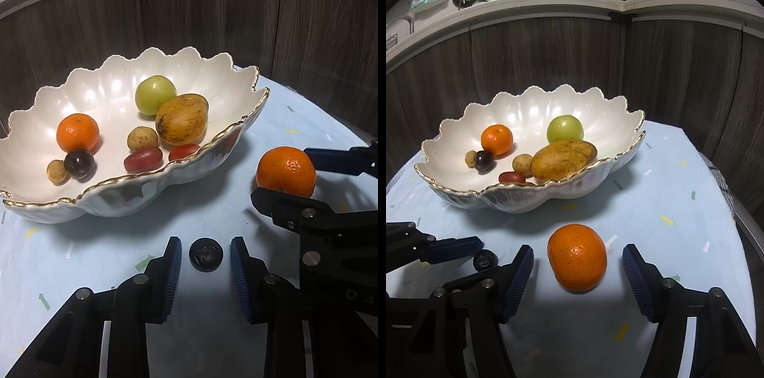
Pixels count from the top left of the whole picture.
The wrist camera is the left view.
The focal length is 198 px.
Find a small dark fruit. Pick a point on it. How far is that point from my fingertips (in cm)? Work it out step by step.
Where the fingertips would meet: at (205, 243), depth ≈ 13.1 cm
Small dark fruit: at (206, 254), depth ≈ 11.4 cm
Forward = object depth − fingertip depth = 11.4 − 13.1 = -1.7 cm
Right of the fingertips ≈ 0.1 cm
Down from the fingertips ≈ 0.2 cm
Straight-line distance = √(forward² + right² + down²) = √((-1.7)² + 0.1² + 0.2²) = 1.7 cm
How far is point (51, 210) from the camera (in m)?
0.076
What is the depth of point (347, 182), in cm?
15.7
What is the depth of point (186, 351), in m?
0.084
